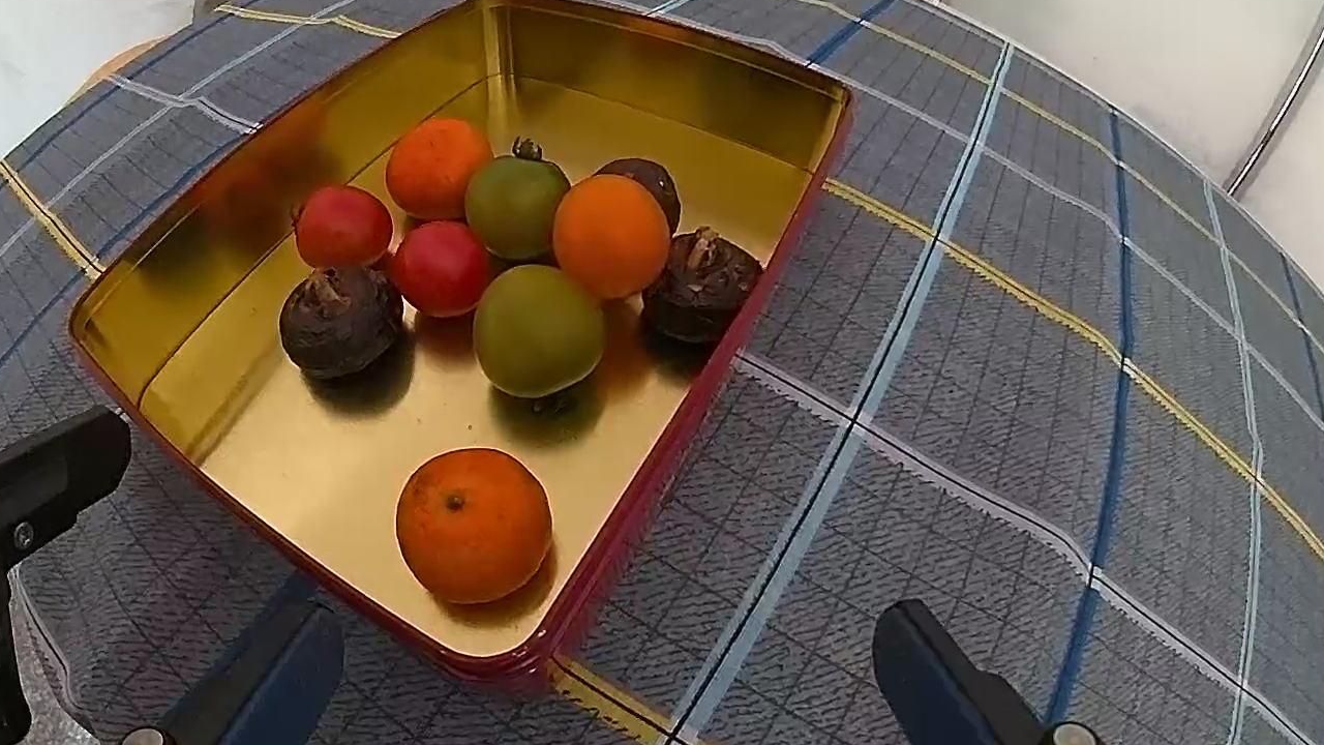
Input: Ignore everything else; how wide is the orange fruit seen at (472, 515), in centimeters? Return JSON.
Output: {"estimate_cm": 4}
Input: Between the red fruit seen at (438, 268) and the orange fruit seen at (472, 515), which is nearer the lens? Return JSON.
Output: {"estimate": "orange fruit"}
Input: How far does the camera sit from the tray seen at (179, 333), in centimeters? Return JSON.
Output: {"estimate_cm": 19}
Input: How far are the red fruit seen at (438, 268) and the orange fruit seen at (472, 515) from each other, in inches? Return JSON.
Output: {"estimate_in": 3}
